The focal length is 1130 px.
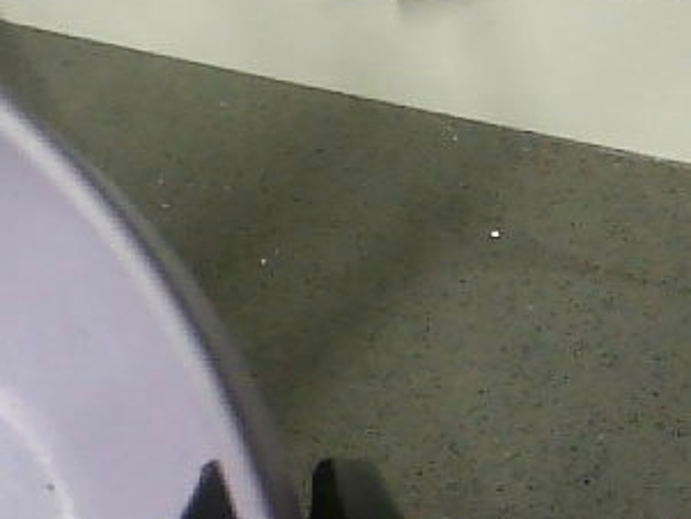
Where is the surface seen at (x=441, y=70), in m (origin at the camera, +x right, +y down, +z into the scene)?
(0.060, -0.117, 0.697)

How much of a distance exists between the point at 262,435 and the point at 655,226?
21.31 inches

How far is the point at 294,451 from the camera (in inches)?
22.16

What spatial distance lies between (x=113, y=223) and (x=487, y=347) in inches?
19.30

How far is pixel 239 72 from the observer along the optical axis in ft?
2.656

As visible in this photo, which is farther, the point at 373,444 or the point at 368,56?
the point at 368,56

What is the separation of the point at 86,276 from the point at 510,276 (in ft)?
1.615

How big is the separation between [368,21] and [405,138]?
0.076 m

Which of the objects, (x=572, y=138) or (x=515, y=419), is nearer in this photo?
(x=515, y=419)

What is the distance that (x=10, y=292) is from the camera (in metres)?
0.141

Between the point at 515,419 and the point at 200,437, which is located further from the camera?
the point at 515,419

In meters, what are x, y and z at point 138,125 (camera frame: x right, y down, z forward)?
(-0.146, -0.096, 0.796)

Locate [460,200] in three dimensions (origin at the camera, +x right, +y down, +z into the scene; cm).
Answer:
(6.7, -3.4, 66.3)

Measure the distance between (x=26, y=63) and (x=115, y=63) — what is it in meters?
0.086

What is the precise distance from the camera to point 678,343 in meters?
0.556

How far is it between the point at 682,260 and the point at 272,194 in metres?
0.251

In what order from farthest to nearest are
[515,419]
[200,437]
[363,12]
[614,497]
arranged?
1. [363,12]
2. [515,419]
3. [614,497]
4. [200,437]

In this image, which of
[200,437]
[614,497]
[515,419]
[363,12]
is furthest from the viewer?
[363,12]

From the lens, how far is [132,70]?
0.848 metres

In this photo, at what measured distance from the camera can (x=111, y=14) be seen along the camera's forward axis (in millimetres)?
854

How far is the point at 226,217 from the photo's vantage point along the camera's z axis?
27.71 inches

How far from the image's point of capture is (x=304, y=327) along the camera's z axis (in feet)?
2.039

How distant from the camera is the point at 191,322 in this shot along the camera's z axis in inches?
4.01
